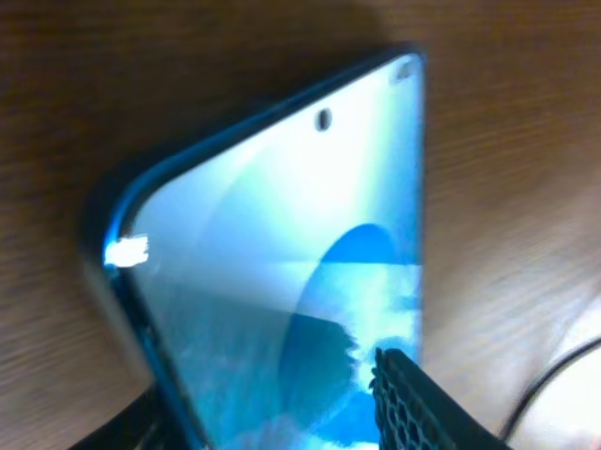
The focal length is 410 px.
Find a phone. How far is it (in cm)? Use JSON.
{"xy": [251, 232], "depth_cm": 7.7}
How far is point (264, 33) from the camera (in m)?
0.07
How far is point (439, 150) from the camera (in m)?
0.11
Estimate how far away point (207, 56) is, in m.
0.07
